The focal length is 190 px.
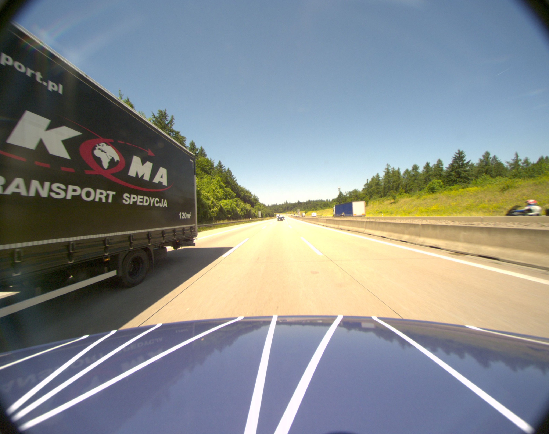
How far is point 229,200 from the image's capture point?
50.6 m

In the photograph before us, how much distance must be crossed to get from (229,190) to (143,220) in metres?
50.6

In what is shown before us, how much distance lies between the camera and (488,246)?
619cm

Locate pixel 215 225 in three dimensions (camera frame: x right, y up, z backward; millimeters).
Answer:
(-9269, -1027, -29763)

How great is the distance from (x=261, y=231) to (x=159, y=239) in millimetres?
16616

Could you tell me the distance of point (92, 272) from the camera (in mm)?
4076

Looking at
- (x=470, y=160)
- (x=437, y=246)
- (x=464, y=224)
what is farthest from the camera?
(x=470, y=160)

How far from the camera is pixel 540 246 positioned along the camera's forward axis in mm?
4975

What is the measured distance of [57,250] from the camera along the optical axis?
8.96ft

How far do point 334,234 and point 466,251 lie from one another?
9.19 metres

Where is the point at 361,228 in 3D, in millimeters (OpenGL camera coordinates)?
(7053, -771, -15864)

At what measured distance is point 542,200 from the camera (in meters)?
23.3

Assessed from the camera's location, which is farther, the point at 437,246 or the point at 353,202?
the point at 353,202

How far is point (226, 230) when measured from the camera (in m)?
23.5

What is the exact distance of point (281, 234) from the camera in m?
16.9

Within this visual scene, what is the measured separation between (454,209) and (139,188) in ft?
149

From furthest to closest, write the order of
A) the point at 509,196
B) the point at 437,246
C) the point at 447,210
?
the point at 447,210, the point at 509,196, the point at 437,246

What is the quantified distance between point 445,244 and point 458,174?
313ft

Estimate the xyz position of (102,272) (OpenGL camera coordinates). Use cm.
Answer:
(-352, -108, -391)

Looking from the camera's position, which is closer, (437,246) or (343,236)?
(437,246)

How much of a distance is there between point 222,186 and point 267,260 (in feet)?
156

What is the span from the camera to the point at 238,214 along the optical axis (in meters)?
60.2

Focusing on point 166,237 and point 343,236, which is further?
point 343,236
